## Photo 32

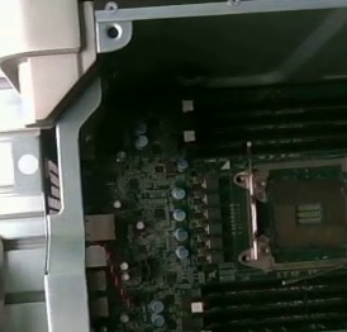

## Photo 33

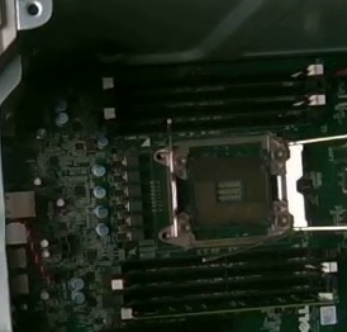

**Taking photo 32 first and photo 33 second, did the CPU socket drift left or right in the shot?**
left

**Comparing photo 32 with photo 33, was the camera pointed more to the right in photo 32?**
no

